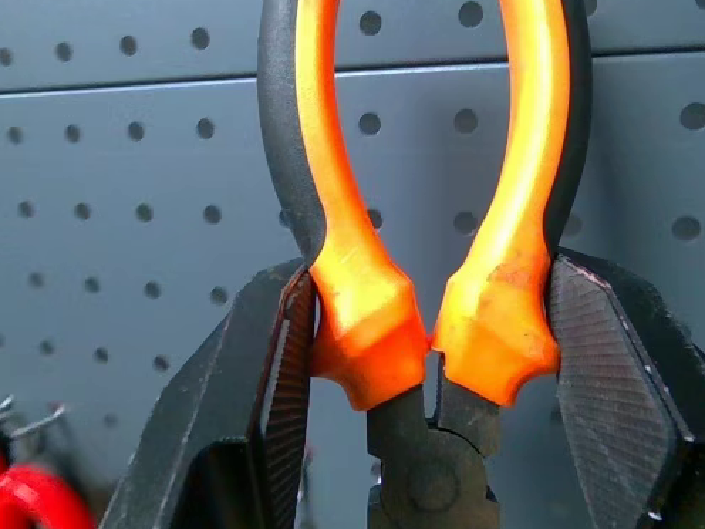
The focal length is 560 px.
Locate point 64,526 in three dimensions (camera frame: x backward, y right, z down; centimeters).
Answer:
(-18.8, -9.4, 8.5)

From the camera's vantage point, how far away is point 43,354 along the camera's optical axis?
218 mm

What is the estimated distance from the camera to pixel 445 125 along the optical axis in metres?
0.155

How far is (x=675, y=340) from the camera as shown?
66mm

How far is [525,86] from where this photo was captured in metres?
0.086

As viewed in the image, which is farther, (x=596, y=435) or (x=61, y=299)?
(x=61, y=299)

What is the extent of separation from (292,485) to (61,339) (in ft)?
0.558

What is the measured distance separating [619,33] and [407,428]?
11.4cm

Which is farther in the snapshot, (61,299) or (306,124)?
(61,299)

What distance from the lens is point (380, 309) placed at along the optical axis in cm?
8.4

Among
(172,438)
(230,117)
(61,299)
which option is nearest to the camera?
(172,438)

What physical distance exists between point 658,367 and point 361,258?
4.2 cm

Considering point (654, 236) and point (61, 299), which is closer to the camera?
point (654, 236)

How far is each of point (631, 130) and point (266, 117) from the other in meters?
0.101

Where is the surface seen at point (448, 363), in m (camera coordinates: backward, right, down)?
(-0.086, 0.015, 0.015)

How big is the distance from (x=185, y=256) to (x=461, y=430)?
12.8 cm

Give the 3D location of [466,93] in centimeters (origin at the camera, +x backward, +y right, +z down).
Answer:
(-15.1, 3.2, -4.7)

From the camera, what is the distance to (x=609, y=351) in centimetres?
7.1

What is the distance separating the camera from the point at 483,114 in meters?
0.151

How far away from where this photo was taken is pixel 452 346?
0.278 feet

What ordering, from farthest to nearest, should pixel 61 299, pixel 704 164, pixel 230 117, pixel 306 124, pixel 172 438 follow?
pixel 61 299 → pixel 230 117 → pixel 704 164 → pixel 306 124 → pixel 172 438

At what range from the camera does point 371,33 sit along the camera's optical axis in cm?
15.6
